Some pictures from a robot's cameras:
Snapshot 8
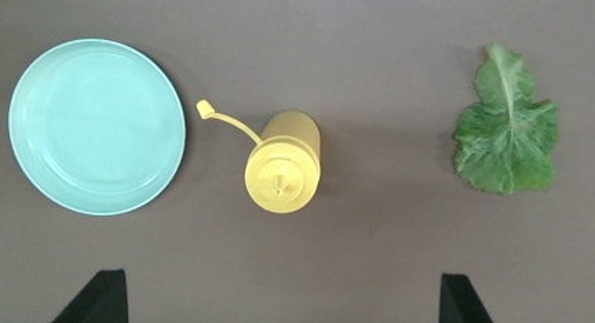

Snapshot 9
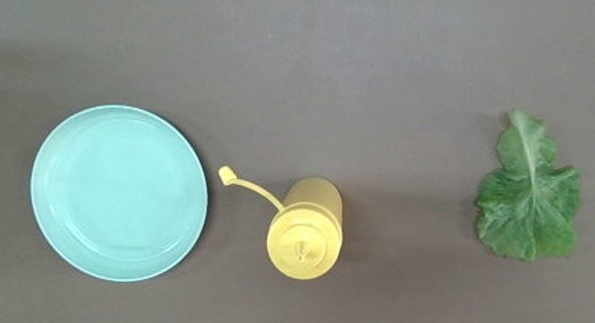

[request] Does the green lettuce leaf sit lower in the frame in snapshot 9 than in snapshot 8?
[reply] yes
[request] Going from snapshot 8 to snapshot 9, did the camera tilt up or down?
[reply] up
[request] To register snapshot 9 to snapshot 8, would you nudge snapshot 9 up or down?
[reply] up
